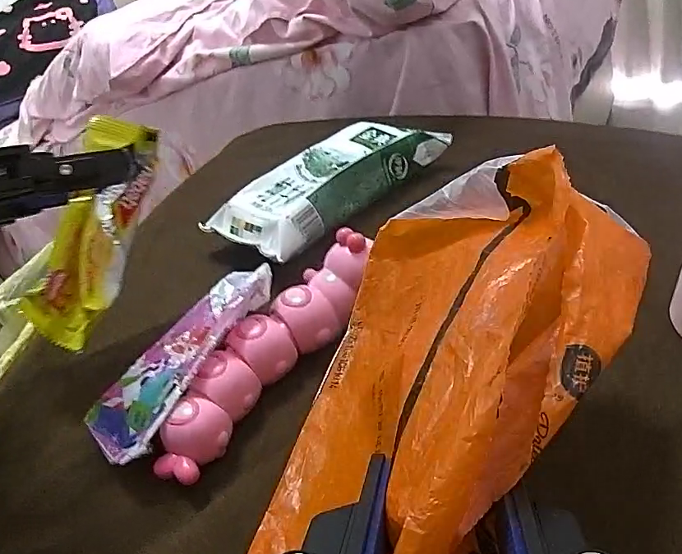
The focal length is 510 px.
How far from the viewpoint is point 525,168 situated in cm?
10.9

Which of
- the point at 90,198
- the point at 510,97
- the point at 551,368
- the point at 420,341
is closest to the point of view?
the point at 551,368

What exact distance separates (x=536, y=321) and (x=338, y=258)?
0.156 metres

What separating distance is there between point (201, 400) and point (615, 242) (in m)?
0.160

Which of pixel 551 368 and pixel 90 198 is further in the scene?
pixel 90 198

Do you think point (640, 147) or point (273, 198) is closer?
point (273, 198)

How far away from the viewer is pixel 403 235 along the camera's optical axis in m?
0.135

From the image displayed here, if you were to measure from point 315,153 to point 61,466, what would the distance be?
0.251 m

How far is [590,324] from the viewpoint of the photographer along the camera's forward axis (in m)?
0.087

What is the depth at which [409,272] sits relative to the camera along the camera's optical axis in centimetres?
13.0

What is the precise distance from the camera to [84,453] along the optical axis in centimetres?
21.5

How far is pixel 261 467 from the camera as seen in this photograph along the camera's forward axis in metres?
0.189

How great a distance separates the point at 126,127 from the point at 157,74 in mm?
534

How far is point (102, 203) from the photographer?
24.0 centimetres

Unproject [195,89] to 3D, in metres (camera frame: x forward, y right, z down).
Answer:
(0.679, -0.216, -0.269)

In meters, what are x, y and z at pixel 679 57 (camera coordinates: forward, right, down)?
(1.648, 1.339, -0.988)

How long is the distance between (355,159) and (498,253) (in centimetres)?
24.5

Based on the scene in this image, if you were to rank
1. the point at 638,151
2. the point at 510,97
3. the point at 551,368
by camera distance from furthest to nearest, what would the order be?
the point at 510,97
the point at 638,151
the point at 551,368

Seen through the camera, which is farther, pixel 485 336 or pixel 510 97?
pixel 510 97

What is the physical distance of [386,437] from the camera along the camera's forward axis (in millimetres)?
102

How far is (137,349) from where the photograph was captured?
269mm

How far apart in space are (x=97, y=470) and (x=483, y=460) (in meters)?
0.196

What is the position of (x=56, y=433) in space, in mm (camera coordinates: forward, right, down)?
(230, -155, 75)
